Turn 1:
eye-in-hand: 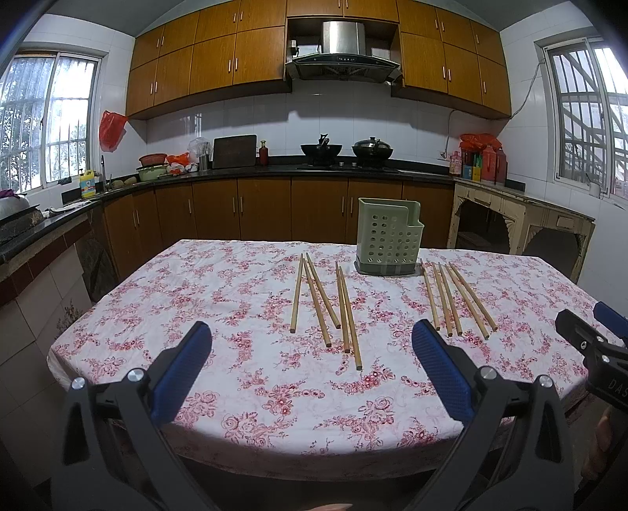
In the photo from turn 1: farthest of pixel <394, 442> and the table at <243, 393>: the table at <243, 393>
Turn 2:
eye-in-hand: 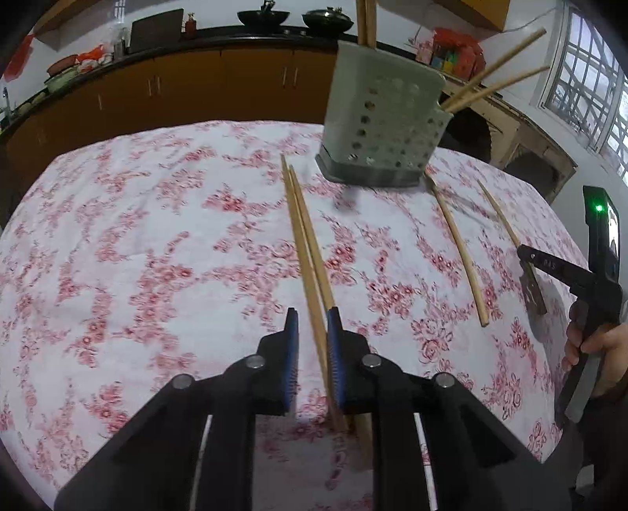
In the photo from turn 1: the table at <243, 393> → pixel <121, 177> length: 96.6 inches
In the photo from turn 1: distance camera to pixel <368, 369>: 10.0 inches
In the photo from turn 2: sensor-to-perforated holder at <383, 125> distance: 7.6 inches
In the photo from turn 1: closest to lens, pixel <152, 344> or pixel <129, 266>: pixel <152, 344>
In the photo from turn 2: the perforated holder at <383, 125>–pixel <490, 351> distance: 8.6 inches
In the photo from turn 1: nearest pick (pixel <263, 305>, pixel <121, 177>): pixel <263, 305>
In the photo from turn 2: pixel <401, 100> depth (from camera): 6.8 inches
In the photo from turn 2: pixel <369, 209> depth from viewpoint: 8.8 inches
